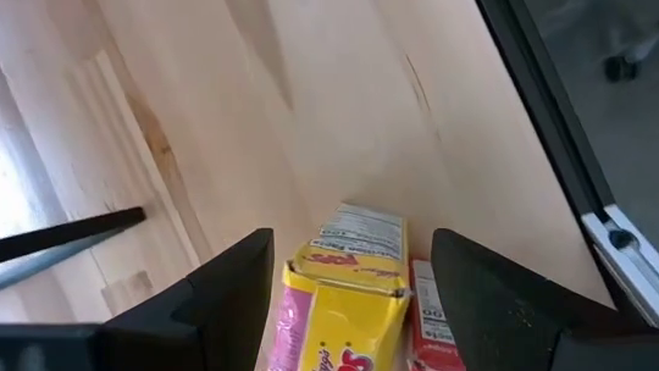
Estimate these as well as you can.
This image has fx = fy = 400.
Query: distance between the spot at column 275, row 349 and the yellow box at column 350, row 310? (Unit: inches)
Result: 1.4
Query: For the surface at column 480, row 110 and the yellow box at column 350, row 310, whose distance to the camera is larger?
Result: surface at column 480, row 110
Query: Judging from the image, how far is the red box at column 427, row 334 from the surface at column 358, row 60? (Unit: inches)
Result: 6.4
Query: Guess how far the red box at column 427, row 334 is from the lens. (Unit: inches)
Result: 6.2
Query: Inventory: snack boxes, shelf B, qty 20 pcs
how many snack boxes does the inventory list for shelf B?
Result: 20 pcs
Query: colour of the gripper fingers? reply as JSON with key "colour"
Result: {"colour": "black"}
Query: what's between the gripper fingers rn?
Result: small yellow and pink box, grip not clear
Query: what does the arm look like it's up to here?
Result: likely picking up a small box
